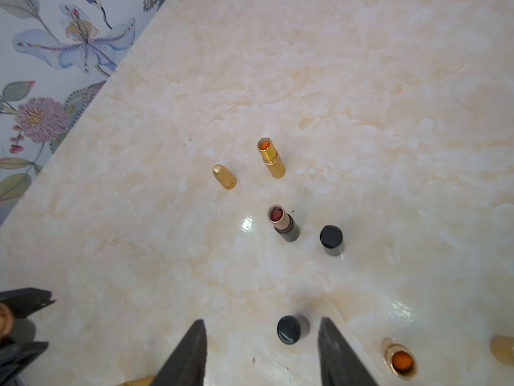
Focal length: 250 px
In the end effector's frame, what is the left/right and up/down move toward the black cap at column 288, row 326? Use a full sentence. The sideways and vertical offset from the gripper's axis to the black cap at column 288, row 326 is 20mm right and 88mm down.
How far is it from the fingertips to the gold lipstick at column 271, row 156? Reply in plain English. Distance from the fingertips to the gold lipstick at column 271, row 156: 193mm.
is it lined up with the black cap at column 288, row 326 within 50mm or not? No
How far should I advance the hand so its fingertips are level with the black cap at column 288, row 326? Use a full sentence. Moving straight along its axis, the tool tip reaches the level of the black cap at column 288, row 326 after 71mm.
